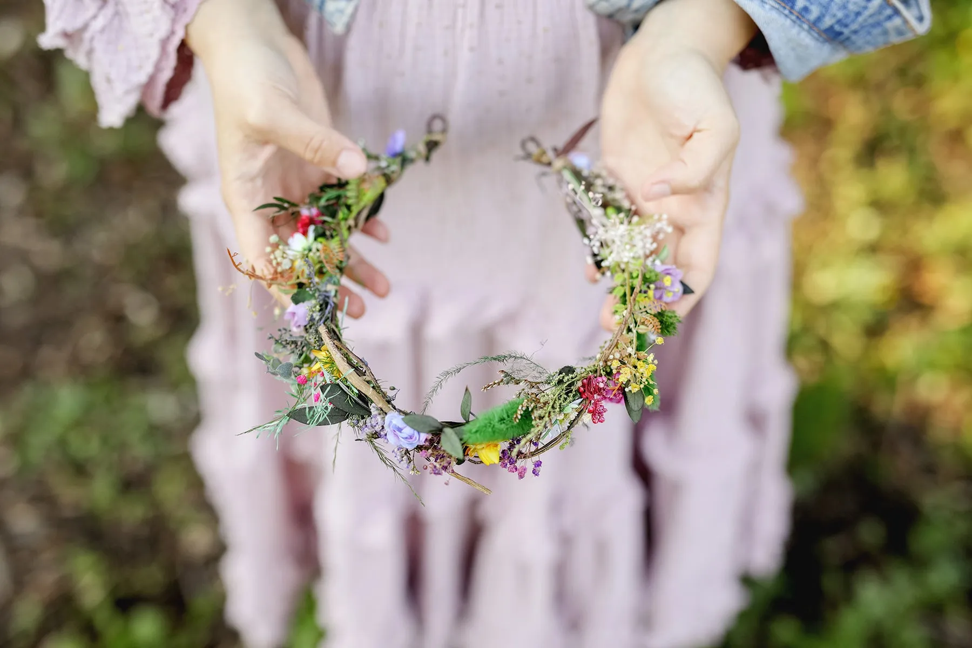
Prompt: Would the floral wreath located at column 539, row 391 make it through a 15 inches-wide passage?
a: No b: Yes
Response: b: Yes

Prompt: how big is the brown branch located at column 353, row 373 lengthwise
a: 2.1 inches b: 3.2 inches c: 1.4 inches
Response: a: 2.1 inches

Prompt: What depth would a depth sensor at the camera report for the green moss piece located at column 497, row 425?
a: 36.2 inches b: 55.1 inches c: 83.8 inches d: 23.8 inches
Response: d: 23.8 inches

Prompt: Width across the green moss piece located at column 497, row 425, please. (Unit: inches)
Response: 0.6 inches

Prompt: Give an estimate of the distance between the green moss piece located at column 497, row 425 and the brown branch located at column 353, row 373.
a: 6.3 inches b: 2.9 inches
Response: b: 2.9 inches

